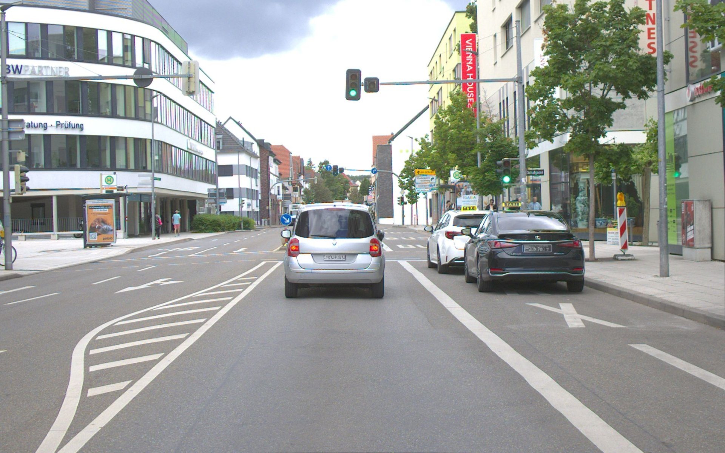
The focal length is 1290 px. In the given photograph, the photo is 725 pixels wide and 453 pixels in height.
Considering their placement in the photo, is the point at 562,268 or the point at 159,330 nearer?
the point at 159,330

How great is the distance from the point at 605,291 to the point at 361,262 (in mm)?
5201

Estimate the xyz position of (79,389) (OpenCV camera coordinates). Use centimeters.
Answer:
(-224, 133, 1034)

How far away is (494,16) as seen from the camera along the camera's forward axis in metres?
78.0

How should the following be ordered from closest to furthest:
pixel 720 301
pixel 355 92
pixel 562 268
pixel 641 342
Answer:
pixel 641 342
pixel 720 301
pixel 562 268
pixel 355 92

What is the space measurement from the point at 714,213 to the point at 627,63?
13.0 feet

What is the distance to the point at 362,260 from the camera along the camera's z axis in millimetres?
20439

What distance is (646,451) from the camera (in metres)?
7.83

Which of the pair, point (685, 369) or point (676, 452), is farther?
point (685, 369)

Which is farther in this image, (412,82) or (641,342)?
(412,82)

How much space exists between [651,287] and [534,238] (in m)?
2.19

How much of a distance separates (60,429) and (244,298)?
12.3 meters

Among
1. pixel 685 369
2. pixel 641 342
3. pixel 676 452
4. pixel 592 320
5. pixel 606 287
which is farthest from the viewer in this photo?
pixel 606 287

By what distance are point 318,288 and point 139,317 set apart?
13.7 feet

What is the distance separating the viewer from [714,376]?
11.4 meters

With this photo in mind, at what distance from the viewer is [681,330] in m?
15.8

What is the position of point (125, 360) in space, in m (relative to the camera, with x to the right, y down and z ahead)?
(-2.24, 1.31, 12.33)

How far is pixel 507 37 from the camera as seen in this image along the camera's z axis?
238 feet

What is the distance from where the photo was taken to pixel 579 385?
1087cm

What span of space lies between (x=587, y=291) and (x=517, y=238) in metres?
1.73

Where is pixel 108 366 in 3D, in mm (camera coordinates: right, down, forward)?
(-2315, 1319, 11882)

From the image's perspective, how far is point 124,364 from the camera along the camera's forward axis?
12.0m

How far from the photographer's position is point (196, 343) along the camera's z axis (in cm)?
1393
